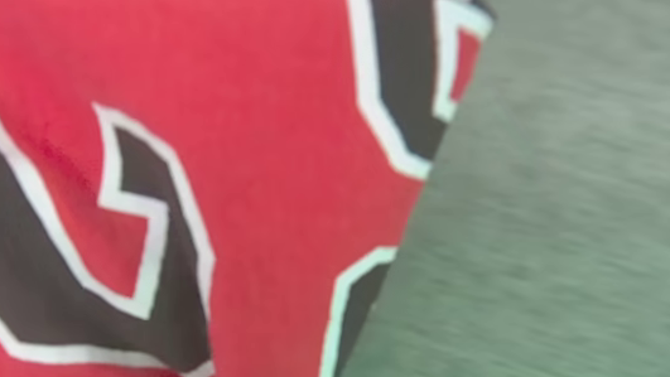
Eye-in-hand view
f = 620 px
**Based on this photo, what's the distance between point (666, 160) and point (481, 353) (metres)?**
0.038 metres.

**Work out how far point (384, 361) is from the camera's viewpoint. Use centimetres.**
9.5 centimetres.

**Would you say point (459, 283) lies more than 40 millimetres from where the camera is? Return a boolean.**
True

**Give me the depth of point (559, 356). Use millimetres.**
94 millimetres.

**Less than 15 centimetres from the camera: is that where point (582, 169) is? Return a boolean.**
True

